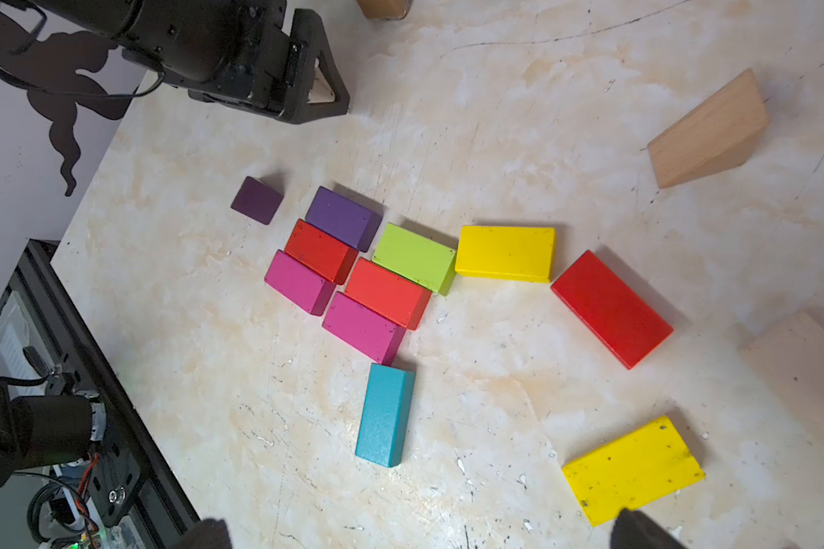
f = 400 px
What's the biggest dimension of the yellow block at x=641, y=467? Around 0.060 meters long.
Give an estimate of the distance between the red block at x=601, y=299 and the yellow block at x=641, y=467. Somewhere around 0.085 meters.
Nearer to camera: the yellow block at x=641, y=467, or the pink block at x=352, y=321? The yellow block.
